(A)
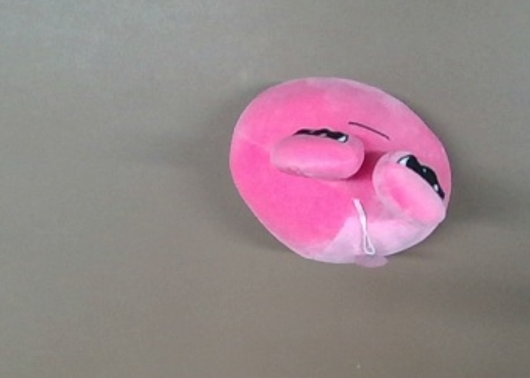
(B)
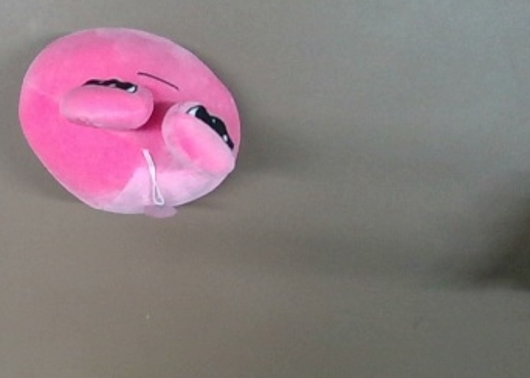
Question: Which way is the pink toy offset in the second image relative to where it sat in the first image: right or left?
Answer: left

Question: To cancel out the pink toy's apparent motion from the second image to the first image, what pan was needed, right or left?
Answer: right

